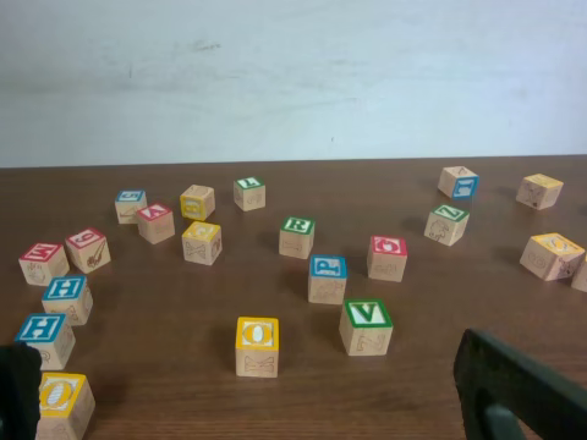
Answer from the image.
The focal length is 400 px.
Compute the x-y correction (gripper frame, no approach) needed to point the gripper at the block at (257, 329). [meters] right 0.017 m and down 0.126 m
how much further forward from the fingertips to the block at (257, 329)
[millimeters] ~155 mm
